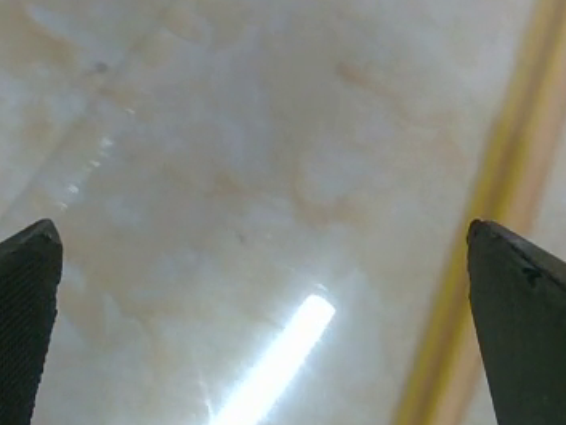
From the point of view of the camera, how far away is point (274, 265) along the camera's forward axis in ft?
0.966

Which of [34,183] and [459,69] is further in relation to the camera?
[459,69]

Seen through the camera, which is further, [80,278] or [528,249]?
[80,278]

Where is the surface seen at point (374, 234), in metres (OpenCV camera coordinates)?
(0.040, 0.009, 0.306)

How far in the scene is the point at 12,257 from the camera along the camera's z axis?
120mm

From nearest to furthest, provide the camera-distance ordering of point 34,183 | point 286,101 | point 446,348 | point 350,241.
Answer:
1. point 34,183
2. point 286,101
3. point 350,241
4. point 446,348

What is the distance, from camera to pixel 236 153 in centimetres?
28.0

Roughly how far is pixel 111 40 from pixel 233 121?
0.187ft

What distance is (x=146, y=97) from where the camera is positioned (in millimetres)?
265

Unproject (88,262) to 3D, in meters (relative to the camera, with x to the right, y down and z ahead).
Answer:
(-0.076, 0.019, 0.270)

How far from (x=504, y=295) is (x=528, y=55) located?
21.8cm

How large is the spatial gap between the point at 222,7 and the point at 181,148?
5.8 cm

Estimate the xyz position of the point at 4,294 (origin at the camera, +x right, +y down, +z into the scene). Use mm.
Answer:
(-47, 13, 116)

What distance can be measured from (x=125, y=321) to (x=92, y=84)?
95 millimetres

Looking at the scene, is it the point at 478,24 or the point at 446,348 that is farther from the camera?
the point at 446,348

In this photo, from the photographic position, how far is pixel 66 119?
0.258 metres

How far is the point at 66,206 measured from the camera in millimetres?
263

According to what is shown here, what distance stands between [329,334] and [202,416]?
0.208 feet

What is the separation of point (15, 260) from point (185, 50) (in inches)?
6.42

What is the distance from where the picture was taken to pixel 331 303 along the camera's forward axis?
30.6 cm

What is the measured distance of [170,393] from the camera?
0.291 m

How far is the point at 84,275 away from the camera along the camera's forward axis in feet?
0.887

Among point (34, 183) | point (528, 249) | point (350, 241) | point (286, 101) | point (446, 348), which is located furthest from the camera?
point (446, 348)
